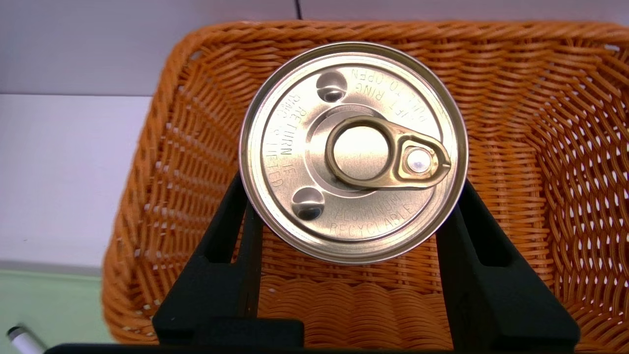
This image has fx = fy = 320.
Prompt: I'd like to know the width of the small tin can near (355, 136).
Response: 6.9 cm.

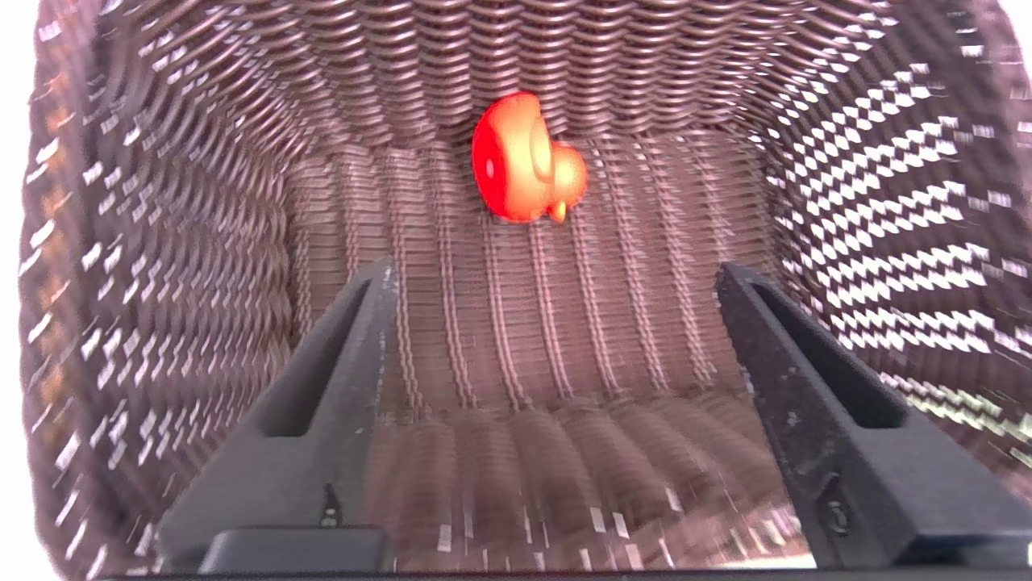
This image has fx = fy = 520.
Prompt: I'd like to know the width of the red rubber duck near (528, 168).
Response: 3.8 cm.

